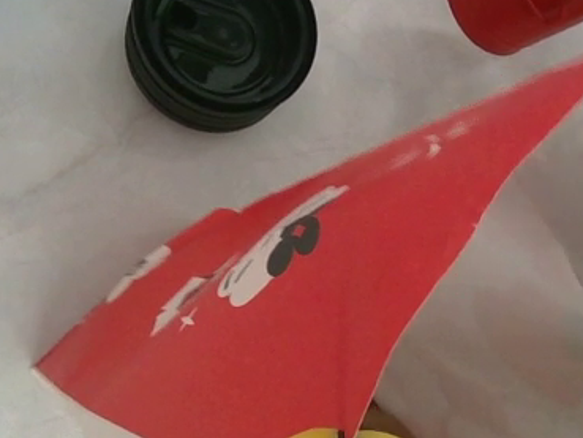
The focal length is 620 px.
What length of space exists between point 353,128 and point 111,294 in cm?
18.0

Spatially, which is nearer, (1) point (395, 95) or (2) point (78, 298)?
(2) point (78, 298)

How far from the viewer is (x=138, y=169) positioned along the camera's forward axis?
1.096ft

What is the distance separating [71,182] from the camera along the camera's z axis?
31.9cm

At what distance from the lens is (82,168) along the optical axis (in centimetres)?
32.2

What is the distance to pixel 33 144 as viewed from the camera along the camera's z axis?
0.313m

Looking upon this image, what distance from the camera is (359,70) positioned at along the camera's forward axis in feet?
1.323

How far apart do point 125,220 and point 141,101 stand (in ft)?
0.211

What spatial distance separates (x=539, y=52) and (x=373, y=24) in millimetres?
158

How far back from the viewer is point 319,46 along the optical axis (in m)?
0.392

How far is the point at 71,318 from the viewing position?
1.020ft

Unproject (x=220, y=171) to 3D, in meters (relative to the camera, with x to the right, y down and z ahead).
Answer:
(-0.039, -0.026, 0.353)

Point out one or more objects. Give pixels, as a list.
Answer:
- bag (304, 324)

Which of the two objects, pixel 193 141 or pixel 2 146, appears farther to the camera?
pixel 193 141

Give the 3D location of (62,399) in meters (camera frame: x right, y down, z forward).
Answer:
(-0.109, 0.086, 0.303)

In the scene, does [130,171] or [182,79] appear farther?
[130,171]

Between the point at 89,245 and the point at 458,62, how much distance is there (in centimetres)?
28.4

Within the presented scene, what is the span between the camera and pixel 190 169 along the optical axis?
0.346 m
